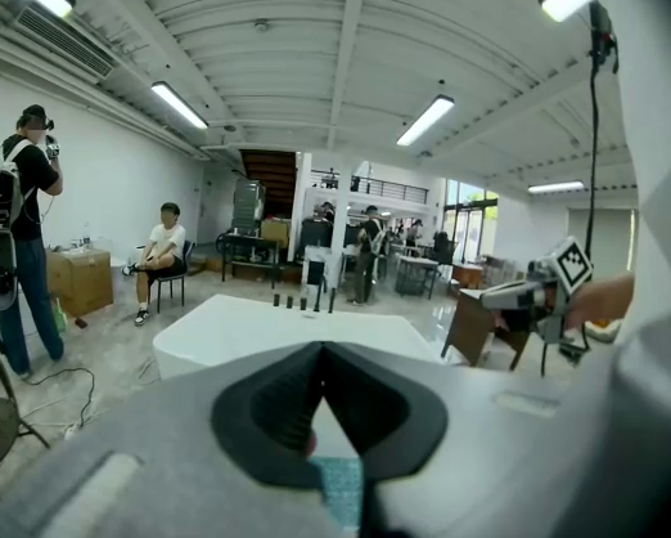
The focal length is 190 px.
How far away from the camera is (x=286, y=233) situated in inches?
142.43

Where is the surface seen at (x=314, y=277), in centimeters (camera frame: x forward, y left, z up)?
(333.5, 36.2, -14.8)

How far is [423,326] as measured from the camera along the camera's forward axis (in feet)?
8.966

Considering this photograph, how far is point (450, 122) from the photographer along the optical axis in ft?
6.925

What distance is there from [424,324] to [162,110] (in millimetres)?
5403

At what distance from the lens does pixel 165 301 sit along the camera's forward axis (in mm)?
2036

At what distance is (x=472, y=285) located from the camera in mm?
3987

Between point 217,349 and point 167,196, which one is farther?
point 167,196

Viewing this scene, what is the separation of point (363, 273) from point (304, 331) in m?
2.171

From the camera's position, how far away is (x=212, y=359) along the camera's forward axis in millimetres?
743

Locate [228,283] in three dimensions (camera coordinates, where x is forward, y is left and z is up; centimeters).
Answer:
(314.6, 189.6, -29.9)

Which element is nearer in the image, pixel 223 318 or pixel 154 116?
pixel 223 318

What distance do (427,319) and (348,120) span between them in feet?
11.030

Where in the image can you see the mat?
(339, 487)

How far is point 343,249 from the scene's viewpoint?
12.271 feet

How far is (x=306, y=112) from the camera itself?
2.349 m

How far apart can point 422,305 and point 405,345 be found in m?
2.695

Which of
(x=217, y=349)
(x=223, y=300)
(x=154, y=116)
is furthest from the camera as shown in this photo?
(x=154, y=116)
